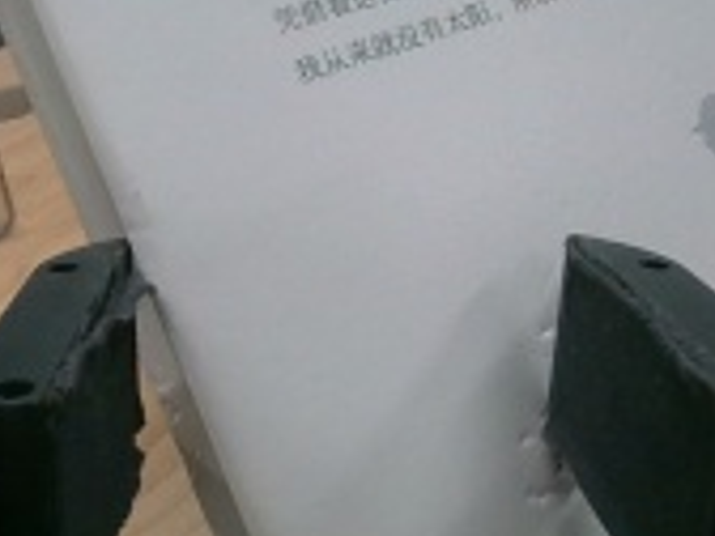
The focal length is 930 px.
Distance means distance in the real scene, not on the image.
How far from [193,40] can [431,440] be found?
0.048 meters

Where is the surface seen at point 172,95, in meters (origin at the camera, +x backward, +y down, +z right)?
(-0.093, -0.018, -0.019)

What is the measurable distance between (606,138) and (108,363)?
2.57 inches

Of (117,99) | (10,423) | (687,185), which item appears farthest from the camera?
(687,185)

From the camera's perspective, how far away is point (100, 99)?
0.297ft

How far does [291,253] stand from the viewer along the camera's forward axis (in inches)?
3.73

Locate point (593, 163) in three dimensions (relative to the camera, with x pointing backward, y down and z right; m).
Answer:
(-0.110, -0.012, 0.027)

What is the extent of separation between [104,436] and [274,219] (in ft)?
0.095

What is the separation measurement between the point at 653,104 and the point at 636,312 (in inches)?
2.22

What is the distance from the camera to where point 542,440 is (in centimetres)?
10.1

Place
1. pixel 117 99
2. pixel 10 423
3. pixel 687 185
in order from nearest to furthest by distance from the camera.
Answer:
pixel 10 423
pixel 117 99
pixel 687 185

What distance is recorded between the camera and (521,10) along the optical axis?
123mm

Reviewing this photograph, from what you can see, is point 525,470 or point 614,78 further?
point 614,78

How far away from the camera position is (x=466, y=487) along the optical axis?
0.098 meters

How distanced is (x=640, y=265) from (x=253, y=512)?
4.4 cm

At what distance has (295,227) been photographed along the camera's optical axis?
9.5cm

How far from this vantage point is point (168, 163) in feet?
0.301

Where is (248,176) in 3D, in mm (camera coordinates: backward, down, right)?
(-94, -9, -11)

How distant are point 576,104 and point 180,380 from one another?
0.060 meters

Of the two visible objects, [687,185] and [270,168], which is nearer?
[270,168]

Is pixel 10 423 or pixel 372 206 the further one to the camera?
pixel 372 206

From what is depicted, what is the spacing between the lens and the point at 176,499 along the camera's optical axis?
0.745 ft

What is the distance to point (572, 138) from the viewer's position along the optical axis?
0.358 ft
